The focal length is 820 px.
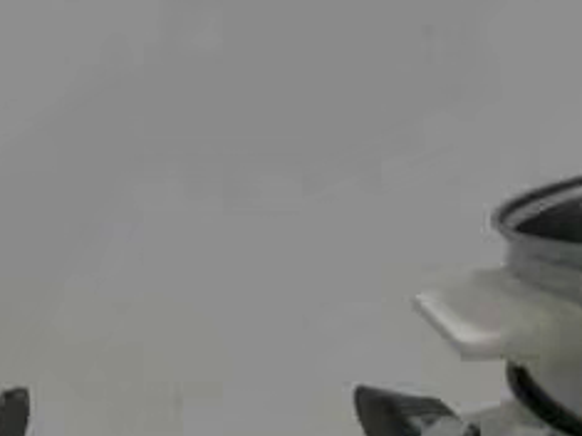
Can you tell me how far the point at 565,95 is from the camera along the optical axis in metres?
0.650

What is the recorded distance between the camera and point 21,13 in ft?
1.983

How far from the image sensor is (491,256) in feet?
2.160

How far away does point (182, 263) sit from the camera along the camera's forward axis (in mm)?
635

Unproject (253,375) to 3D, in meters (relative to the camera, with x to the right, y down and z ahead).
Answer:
(-0.032, 0.124, 0.649)

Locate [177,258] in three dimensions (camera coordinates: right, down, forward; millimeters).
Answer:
(-91, 32, 634)

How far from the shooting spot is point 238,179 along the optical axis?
2.077 ft

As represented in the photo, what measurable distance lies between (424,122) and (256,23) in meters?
0.147

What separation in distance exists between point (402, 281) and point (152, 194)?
20.3 centimetres

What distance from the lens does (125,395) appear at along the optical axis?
641mm

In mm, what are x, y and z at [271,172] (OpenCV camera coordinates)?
(-18, -35, 635)

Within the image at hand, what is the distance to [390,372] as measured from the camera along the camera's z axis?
0.658 m

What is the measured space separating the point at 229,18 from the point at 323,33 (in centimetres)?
7.2

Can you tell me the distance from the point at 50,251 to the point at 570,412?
42.4 cm

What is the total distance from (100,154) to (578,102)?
360 millimetres

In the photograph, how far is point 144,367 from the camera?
0.640 meters

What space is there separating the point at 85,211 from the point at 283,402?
8.51 inches

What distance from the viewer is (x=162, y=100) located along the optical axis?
622 mm
